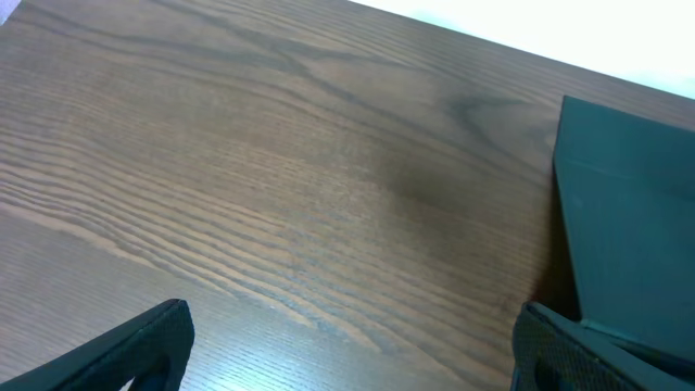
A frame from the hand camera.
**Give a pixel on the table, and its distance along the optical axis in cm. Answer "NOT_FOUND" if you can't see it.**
(272,162), 35.4 cm

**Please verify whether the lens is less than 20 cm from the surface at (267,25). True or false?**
False

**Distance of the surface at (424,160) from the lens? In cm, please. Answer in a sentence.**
Its depth is about 35.7 cm.

